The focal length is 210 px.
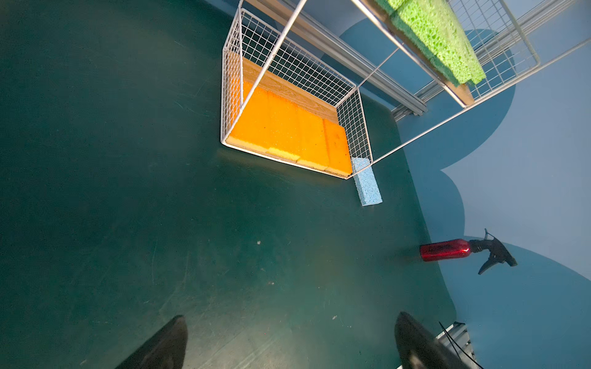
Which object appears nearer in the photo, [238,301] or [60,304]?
[60,304]

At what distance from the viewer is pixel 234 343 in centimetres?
26.2

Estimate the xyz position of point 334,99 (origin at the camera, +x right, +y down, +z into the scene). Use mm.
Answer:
(114, -254, 547)

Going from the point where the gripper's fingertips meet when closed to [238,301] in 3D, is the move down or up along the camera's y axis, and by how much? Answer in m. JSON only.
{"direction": "down", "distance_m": 0.074}

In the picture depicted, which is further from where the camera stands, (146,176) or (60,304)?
(146,176)

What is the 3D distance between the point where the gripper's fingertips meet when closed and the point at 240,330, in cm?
21.6

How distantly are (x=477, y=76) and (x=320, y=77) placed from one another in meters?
0.342

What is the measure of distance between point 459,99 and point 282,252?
33.0cm

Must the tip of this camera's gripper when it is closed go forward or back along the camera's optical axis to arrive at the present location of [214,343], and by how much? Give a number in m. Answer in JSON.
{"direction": "forward", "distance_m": 0.156}

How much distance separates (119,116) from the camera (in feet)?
0.847

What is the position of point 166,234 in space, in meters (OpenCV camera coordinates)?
(-0.153, 0.036, 0.252)

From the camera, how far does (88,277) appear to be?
0.204m

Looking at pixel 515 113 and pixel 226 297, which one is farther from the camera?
pixel 515 113

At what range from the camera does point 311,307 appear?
34.3 cm

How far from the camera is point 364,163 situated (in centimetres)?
52.9

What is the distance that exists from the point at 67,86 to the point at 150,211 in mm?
160

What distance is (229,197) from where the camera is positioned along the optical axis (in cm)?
31.2

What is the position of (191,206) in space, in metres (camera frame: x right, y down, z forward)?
(-0.135, 0.005, 0.277)

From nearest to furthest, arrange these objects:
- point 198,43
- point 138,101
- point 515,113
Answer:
point 138,101 → point 198,43 → point 515,113

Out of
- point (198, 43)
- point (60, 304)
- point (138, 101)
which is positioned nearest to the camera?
point (60, 304)

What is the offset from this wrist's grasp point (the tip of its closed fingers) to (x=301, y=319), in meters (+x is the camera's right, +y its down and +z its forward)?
(0.016, 0.121, 0.231)

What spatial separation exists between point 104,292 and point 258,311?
0.175 metres

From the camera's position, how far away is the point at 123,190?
0.788 ft

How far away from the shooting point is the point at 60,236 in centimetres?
20.1

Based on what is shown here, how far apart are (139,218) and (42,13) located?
0.825 feet

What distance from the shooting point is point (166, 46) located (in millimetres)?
321

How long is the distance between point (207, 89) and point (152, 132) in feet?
0.385
